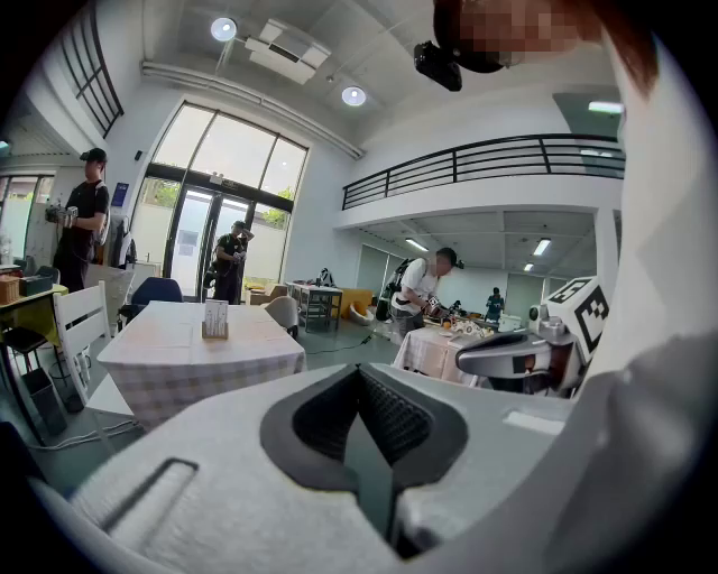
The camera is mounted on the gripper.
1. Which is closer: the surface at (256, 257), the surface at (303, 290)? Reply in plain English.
The surface at (303, 290), it seems.
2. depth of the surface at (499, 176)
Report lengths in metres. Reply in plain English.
2.02 m, roughly.
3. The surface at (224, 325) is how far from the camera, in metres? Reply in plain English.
It's 0.56 m away.
